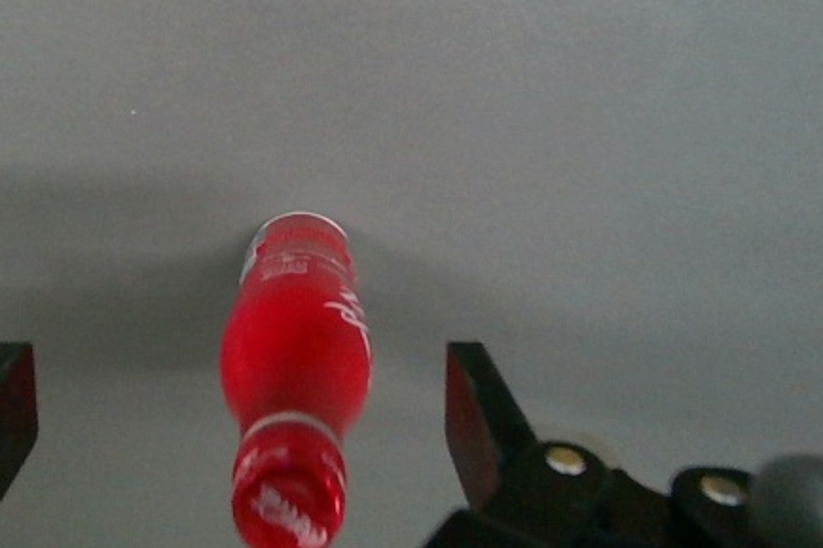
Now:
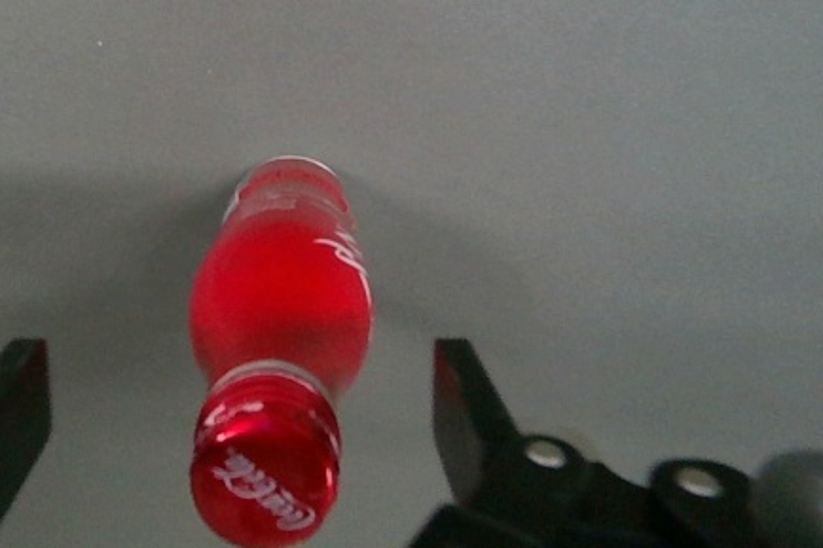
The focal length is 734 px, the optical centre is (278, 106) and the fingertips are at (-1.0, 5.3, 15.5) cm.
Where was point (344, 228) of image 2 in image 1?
[348, 287]
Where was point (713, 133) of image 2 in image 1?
[675, 191]
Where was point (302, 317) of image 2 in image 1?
[315, 372]
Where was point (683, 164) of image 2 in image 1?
[648, 218]
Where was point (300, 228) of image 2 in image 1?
[312, 292]
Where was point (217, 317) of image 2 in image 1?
[246, 371]
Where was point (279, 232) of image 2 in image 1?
[294, 295]
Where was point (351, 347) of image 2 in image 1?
[355, 396]
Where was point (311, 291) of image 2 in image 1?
[322, 348]
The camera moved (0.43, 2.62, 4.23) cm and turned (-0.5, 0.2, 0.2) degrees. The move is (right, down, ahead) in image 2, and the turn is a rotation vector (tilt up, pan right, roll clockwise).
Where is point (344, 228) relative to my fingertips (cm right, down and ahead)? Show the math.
Match in image 1: (348, 287)
Lens distortion: small
Corrected for the turn = (348, 287) rotated by (0.5, -0.2, -0.2) degrees = (346, 280)
Parallax in y = 280 - 228 = 52 px
Pixels from centre = 280 - 106 = 174 px
Depth = (focal length * move down - pixels from centre * move ahead) / parallax = (734 * 2.62 - 174 * 4.23) / 52 = (1923.08 - 736.02) / 52 = 1187.06 / 52 = 22.8 cm
Right of the camera = (x - centre x) * depth / focal length = (344 - 278) * 22.8 / 734 = 2.1 cm
Down from the camera = (y - centre y) * depth / focal length = (228 - 106) * 22.8 / 734 = 3.8 cm
From the fingertips = (right, down, depth) - fingertips = (2.1, 3.8, 22.8) - (-1.0, 5.3, 15.5) = (3.1, -1.5, 7.3) cm
Would the fingertips close on that exact spot? no
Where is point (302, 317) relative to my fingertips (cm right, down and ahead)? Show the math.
Match in image 1: (315, 372)
Lens distortion: small
Corrected for the turn = (315, 372) rotated by (0.5, -0.2, -0.2) degrees = (313, 365)
Parallax in y = 365 - 317 = 48 px
Pixels from centre = 365 - 106 = 259 px
Depth = (focal length * move down - pixels from centre * move ahead) / parallax = (734 * 2.62 - 259 * 4.23) / 48 = (1923.08 - 1095.57) / 48 = 827.51 / 48 = 17.2 cm
Right of the camera = (x - centre x) * depth / focal length = (302 - 278) * 17.2 / 734 = 0.6 cm
Down from the camera = (y - centre y) * depth / focal length = (317 - 106) * 17.2 / 734 = 4.9 cm
From the fingertips = (right, down, depth) - fingertips = (0.6, 4.9, 17.2) - (-1.0, 5.3, 15.5) = (1.6, -0.4, 1.7) cm
Would the fingertips close on that exact spot? no
